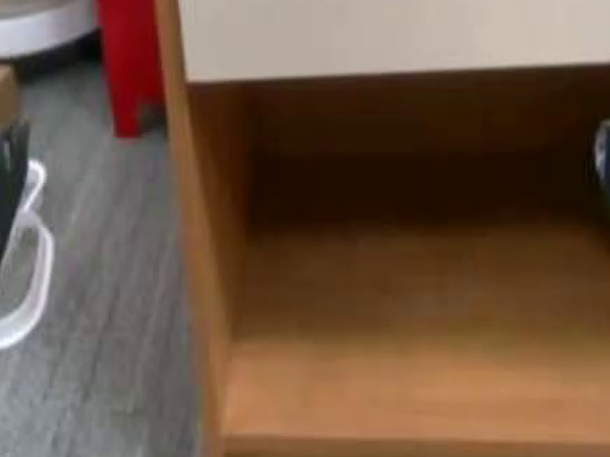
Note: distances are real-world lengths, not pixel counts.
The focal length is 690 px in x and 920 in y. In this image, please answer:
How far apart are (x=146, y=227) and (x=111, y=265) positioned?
0.197 ft

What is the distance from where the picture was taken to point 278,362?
21.08 inches

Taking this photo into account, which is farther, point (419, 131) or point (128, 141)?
point (128, 141)

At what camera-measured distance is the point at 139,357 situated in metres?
0.644

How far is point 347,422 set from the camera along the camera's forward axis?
0.498 metres

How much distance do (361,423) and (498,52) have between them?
226 millimetres

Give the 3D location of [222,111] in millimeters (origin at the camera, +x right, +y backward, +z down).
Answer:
(-60, -497, -64)

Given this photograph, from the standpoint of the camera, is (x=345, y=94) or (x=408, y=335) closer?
(x=408, y=335)

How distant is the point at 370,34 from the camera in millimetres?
354

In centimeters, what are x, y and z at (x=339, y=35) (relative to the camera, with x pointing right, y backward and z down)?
(1.7, -35.4, -7.5)

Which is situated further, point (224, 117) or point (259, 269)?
point (259, 269)

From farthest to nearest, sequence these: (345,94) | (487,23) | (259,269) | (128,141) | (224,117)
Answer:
(128,141)
(345,94)
(259,269)
(224,117)
(487,23)

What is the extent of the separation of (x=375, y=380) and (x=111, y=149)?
0.498 metres

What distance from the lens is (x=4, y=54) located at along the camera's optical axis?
3.165ft

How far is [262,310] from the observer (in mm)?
574

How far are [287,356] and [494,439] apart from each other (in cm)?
15.2

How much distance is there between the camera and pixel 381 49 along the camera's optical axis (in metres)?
0.357

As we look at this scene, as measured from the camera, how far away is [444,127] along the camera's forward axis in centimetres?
72.2

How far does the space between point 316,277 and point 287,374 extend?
9.0 centimetres

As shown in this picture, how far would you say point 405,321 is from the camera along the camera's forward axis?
0.564 metres

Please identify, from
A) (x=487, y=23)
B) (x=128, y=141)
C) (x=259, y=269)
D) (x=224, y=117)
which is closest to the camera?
(x=487, y=23)

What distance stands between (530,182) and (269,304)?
10.97 inches

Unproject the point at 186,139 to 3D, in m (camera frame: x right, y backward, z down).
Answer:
(-0.068, -0.391, -0.038)
